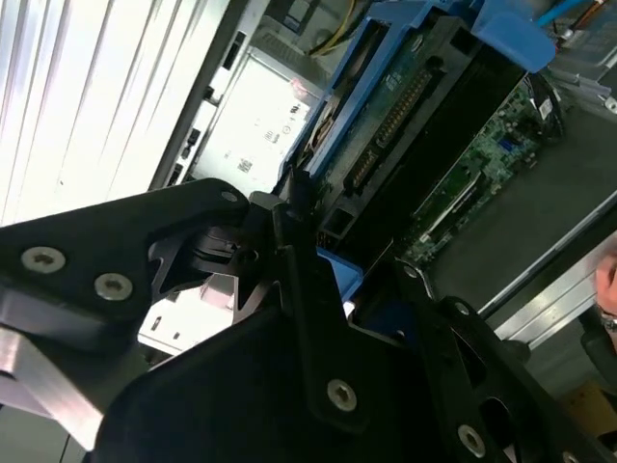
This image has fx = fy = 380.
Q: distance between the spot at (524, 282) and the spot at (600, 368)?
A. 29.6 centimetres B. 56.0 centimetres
B
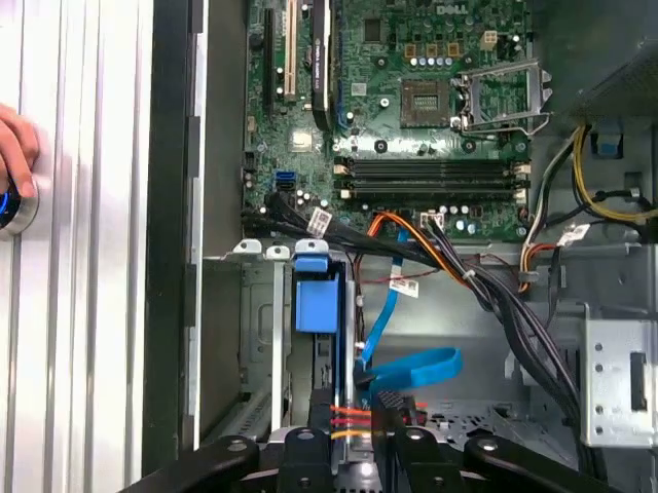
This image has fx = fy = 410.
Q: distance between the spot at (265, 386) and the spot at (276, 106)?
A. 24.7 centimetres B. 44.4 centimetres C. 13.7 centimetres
A
